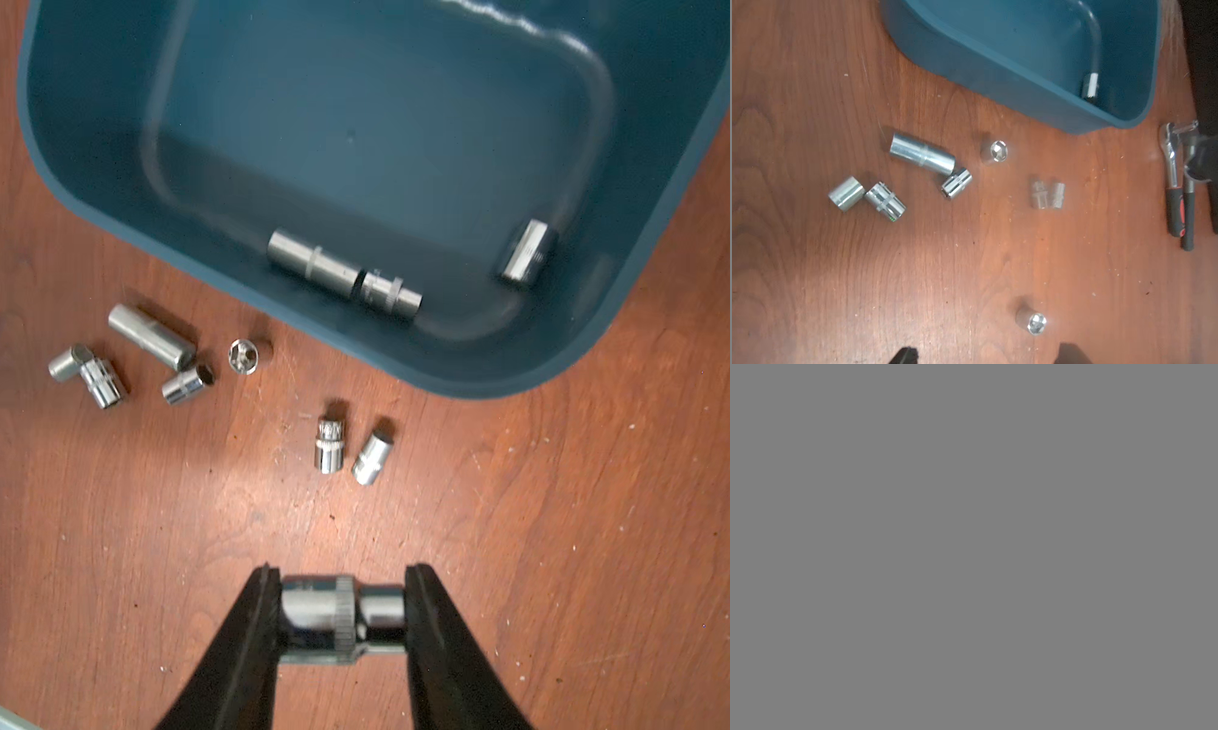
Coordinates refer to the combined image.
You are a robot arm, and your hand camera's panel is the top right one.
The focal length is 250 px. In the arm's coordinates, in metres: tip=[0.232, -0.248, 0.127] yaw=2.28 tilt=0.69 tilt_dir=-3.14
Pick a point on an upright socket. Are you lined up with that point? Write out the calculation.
Upright socket: at (1034, 322)
Going straight down, the gripper lands at: (923, 282)
Gap right in the image ≈ 0.100 m
Gap up in the image ≈ -0.043 m
Image right, in the arm's axes = (cos(yaw), sin(yaw)) = (cos(2.28), sin(2.28)) = (-0.651, 0.759)
Image up, in the arm's axes = (-sin(yaw), cos(yaw)) = (-0.759, -0.651)
Move = gap right * image right + gap up * image up = 0.100 * (-0.651, 0.759) + (-0.043) * (-0.759, -0.651) = (-0.032, 0.104) m
Target = tip + move = (0.232, -0.248) + (-0.032, 0.104) = (0.200, -0.144) m
Length of the move = sqrt((-0.032)^2 + 0.104^2) = 0.109 m
Lined up (within 0.02 m)? 0.109 >= 0.02, so no
